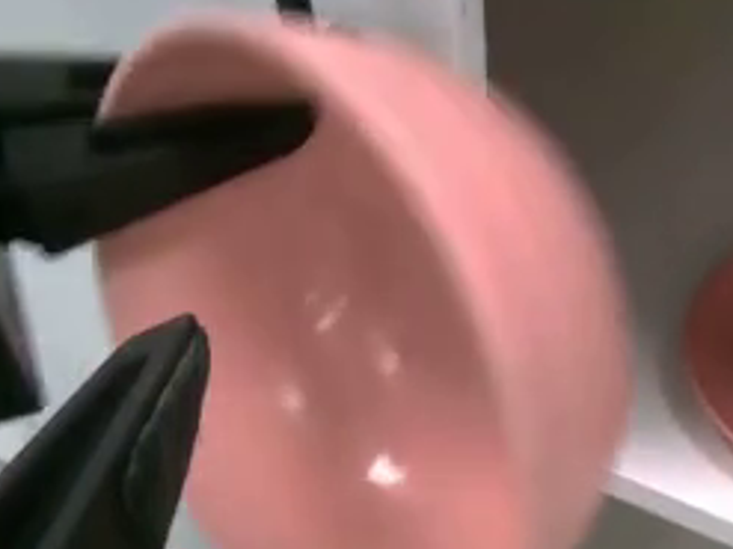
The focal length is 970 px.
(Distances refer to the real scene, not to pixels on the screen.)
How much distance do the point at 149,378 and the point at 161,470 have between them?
10 millimetres

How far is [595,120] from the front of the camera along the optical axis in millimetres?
524

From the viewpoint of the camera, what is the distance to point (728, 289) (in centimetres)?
40.6

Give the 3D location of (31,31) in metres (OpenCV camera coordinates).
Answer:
(-0.117, -0.085, 0.374)

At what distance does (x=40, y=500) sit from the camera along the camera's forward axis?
9.5 centimetres

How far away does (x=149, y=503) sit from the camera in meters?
0.105

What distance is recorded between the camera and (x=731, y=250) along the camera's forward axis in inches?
17.49

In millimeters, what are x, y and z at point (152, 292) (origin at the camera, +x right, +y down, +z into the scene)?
(-54, 6, 260)

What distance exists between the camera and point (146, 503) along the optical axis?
0.341 ft

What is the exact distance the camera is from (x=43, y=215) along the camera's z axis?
0.732 ft

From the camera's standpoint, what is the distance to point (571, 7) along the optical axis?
1.949 feet

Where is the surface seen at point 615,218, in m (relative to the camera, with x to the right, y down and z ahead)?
(0.123, -0.027, 0.469)

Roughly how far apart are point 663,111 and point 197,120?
35.9 cm

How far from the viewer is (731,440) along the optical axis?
14.21 inches
